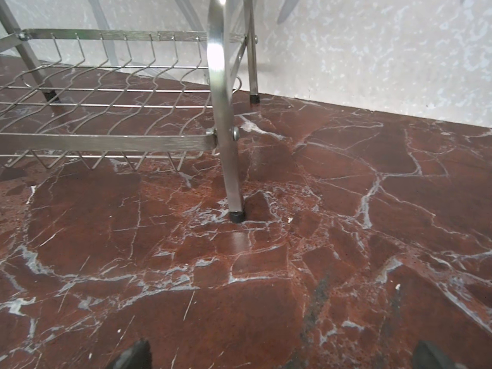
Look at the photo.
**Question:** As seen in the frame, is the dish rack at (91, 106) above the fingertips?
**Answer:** yes

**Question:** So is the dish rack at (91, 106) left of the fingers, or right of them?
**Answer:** left

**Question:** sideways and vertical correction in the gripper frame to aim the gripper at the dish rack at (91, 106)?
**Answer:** left: 27.2 centimeters, up: 3.3 centimeters

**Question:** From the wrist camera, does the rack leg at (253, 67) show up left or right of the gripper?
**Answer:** left

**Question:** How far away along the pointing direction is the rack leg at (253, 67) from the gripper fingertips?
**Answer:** 35.0 centimeters

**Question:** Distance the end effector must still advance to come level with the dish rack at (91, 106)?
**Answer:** 34.6 centimeters

